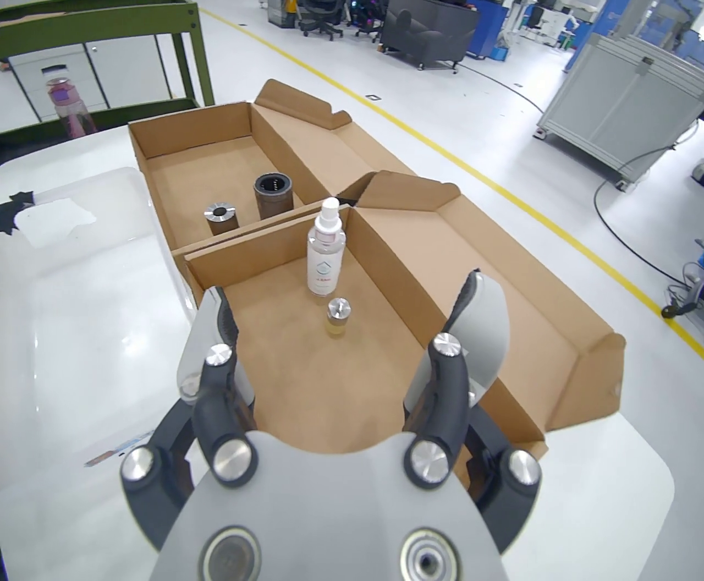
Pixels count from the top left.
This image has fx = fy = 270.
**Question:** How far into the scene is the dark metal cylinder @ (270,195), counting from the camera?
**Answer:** Roughly 0.343 metres

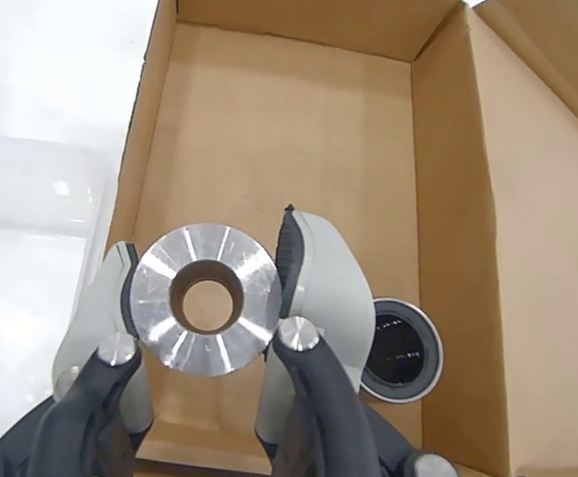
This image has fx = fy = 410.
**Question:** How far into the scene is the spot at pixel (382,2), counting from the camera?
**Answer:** Roughly 0.314 metres

